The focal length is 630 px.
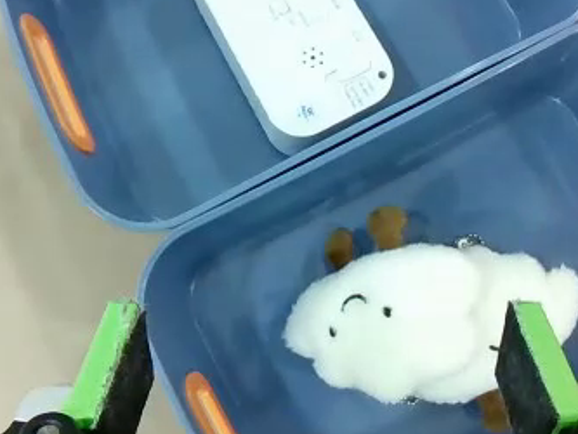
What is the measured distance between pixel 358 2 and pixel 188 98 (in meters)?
0.113

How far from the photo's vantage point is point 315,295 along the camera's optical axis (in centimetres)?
29.5

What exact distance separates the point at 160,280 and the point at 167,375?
4.2 centimetres

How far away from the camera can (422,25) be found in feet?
1.153

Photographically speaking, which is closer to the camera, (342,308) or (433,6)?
(342,308)

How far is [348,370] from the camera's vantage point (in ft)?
0.921

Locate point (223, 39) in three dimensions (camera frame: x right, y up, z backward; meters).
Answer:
(-0.033, 0.088, -0.302)

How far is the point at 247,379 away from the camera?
1.091ft

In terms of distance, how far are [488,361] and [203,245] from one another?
14.1cm

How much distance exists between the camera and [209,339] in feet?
1.091

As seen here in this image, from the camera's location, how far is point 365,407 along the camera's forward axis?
0.336 metres

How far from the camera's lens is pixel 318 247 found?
1.112 feet

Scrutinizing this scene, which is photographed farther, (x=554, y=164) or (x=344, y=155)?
(x=554, y=164)

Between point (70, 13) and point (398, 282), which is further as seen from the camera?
point (70, 13)

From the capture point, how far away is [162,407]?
33.5 centimetres

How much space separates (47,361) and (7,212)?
8.7cm

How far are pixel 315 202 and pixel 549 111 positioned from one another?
0.155 metres

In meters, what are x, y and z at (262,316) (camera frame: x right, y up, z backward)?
(-0.014, -0.054, -0.335)

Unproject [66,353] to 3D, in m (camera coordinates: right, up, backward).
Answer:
(-0.123, -0.077, -0.332)

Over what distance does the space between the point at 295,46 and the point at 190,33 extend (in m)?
0.083

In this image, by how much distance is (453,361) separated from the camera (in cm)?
26.3
